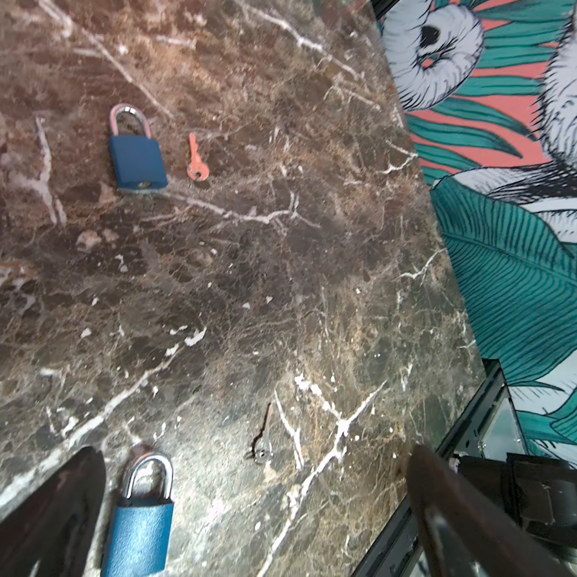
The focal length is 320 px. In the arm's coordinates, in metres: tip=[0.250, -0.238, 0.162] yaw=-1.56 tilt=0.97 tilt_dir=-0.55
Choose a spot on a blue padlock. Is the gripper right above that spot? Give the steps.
Blue padlock: pixel (134, 151)
Spot straight below the gripper: (104, 425)
Offset right in the image ≈ -0.006 m (as if seen from straight overhead; perspective puts the point's pixel right of the landing spot)
Offset up in the image ≈ 0.181 m
Image right, in the arm's axes = (cos(yaw), sin(yaw)) = (cos(-1.56), sin(-1.56)) = (0.011, -1.000)
Image up, in the arm's axes = (-sin(yaw), cos(yaw)) = (1.000, 0.011)
Move = offset right * image right + offset up * image up = -0.006 * (0.011, -1.000) + 0.181 * (1.000, 0.011) = (0.181, 0.008) m
Target = tip + move = (0.250, -0.238) + (0.181, 0.008) = (0.431, -0.230) m
Length of the move = sqrt(0.181^2 + 0.008^2) = 0.181 m
Lined up (within 0.02 m)? 0.181 >= 0.02, so no
